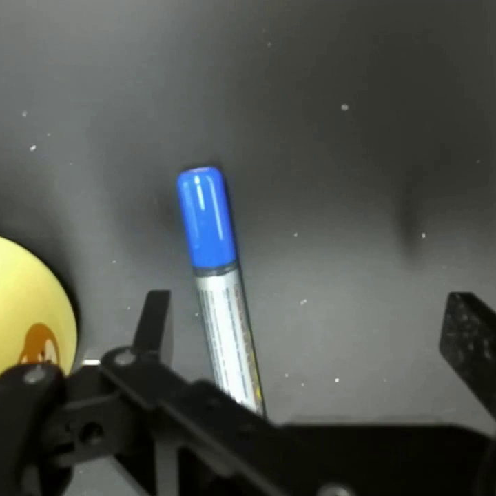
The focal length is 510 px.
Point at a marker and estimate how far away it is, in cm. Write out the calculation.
Location: (205, 218)
Opposite edges: (198, 297), (242, 289)
Size in pixels = √((242 - 198)² + (297 - 289)²) = 45 px
Physical size ≈ 1.8 cm
Depth = focal length · physical size / size in pixels = 510 · 1.8 / 45 = 20.4 cm
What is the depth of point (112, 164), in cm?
19.8
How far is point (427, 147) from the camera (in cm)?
19.0
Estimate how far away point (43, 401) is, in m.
0.099
